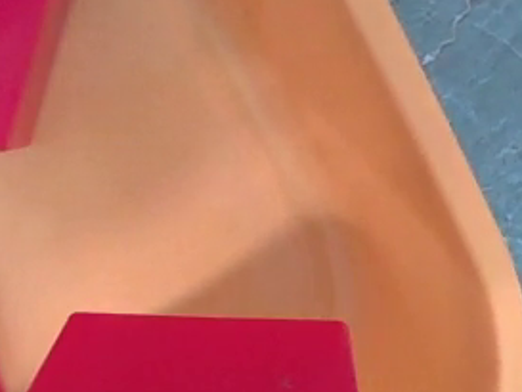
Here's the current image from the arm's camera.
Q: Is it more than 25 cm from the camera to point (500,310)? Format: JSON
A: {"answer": false}
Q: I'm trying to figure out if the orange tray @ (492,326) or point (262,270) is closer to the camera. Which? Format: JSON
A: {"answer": "orange tray @ (492,326)"}
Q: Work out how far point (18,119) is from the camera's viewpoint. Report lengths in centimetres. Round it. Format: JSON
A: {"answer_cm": 14}
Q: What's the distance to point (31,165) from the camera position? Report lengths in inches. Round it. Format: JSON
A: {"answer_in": 6}
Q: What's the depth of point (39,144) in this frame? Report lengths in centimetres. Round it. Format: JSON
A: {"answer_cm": 16}
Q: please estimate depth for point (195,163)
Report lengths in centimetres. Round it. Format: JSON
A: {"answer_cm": 17}
